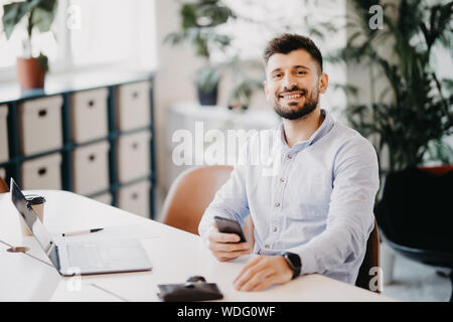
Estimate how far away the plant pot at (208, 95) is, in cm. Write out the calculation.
Edges: (215, 85), (215, 105)
Actual size ≈ 13.7 cm
Size in the image = 105 − 85 = 20 px
Focal length ≈ 630 px
Distance = focal length × actual size ÷ size in the image = 630 × 13.7 ÷ 20 = 431.6 cm
